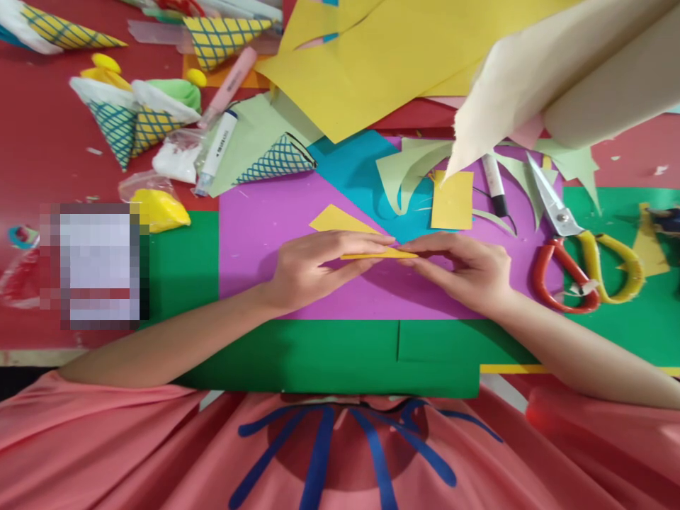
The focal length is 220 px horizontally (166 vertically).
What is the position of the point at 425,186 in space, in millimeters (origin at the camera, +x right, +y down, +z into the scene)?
(92, -98, 234)

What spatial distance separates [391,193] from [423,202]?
0.044 m

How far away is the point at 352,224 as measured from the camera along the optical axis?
24.2 centimetres

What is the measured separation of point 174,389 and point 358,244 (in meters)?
0.263

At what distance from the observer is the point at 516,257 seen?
0.746 ft

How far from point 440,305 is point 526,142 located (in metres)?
0.256

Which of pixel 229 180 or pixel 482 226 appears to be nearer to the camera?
pixel 482 226

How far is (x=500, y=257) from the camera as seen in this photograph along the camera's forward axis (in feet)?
0.478

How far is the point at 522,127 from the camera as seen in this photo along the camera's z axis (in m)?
0.225

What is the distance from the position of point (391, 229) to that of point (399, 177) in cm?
6.8

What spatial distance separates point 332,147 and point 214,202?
0.497ft

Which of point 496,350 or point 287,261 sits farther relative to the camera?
point 496,350

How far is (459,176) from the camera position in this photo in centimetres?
22.5

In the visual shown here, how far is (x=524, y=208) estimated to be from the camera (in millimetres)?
226

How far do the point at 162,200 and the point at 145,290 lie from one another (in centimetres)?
12.8

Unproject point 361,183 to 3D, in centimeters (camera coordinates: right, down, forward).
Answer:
(2.4, -10.3, 24.2)

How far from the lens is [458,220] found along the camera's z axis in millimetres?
226

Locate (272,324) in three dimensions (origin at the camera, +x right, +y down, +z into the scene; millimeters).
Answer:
(-70, 96, 237)

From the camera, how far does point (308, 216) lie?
247 millimetres

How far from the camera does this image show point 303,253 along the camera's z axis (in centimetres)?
15.7
